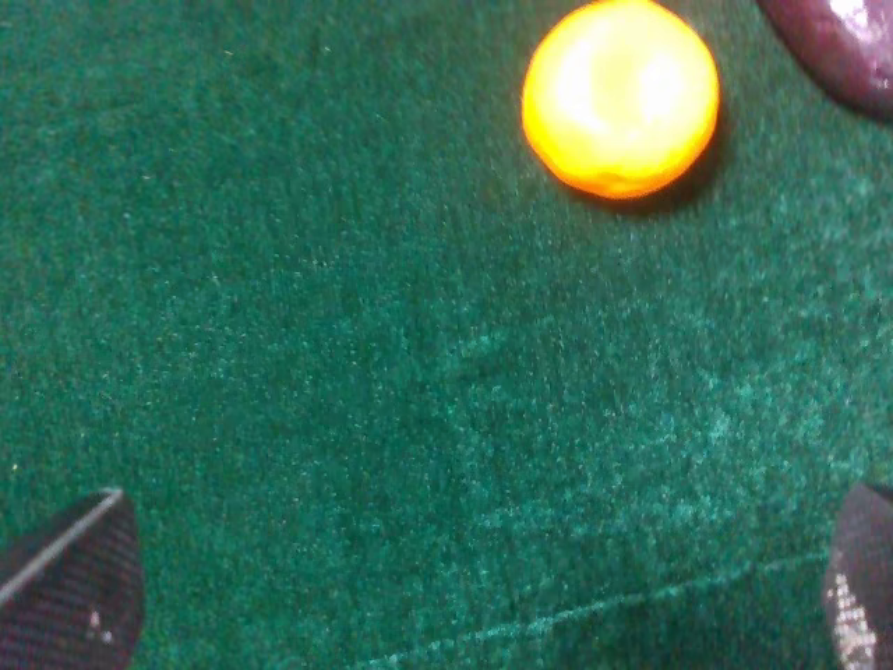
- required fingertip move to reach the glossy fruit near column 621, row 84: Right: 60 millimeters / up: 39 millimeters / forward: 226 millimeters
